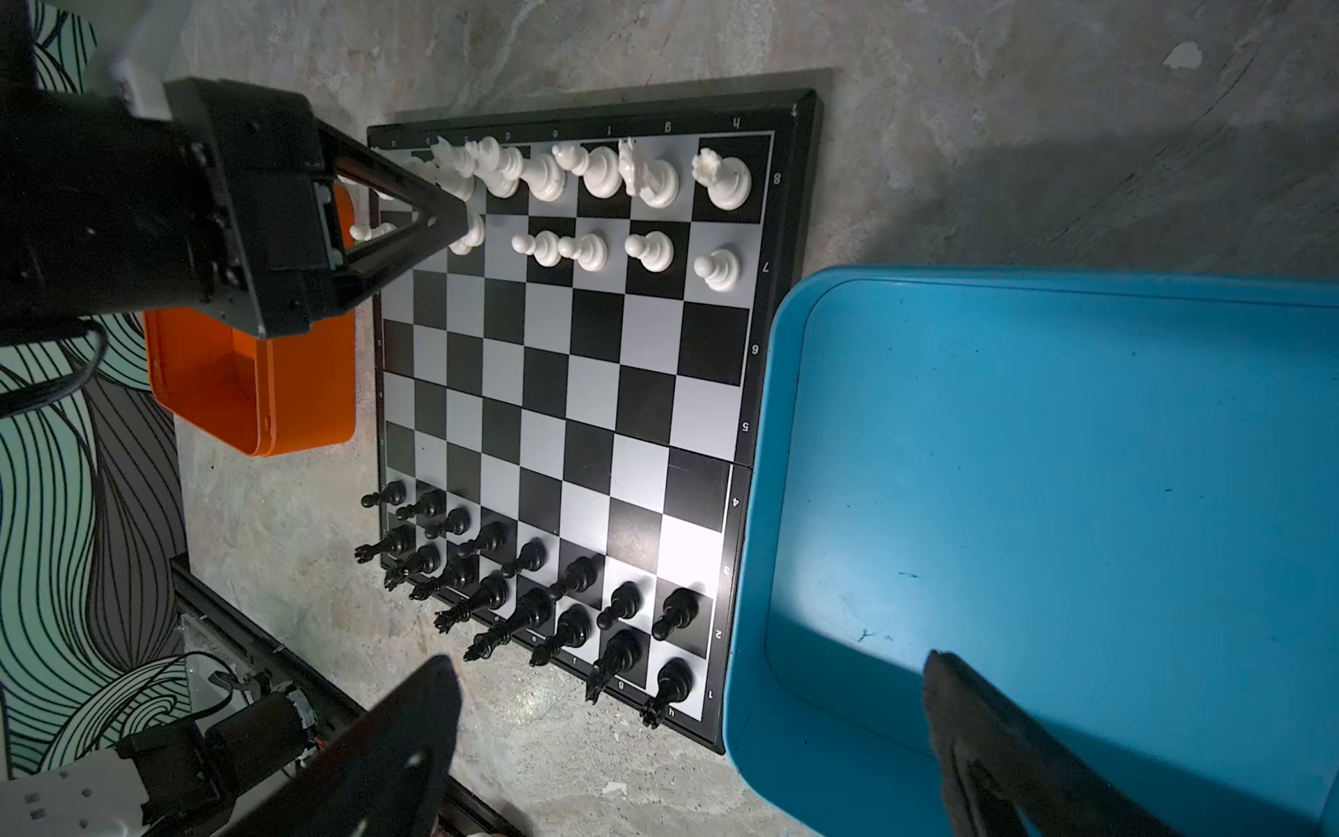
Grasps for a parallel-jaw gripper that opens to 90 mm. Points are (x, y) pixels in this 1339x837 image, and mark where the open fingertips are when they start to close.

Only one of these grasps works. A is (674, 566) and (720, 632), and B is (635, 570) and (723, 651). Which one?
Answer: B

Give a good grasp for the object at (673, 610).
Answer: [[648, 636], [708, 585]]

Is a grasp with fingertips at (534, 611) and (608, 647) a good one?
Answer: No

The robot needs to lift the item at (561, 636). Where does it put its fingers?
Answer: [[554, 607], [587, 656]]

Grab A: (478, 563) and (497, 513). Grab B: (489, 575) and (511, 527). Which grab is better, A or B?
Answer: A

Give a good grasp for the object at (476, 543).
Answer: [[481, 560], [494, 518]]

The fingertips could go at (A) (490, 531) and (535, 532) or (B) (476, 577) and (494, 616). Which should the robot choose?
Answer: B

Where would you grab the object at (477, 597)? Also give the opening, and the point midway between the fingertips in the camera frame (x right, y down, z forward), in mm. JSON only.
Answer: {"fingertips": [[478, 555], [492, 638]], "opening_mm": 49, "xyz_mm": [-123, 104, 284]}

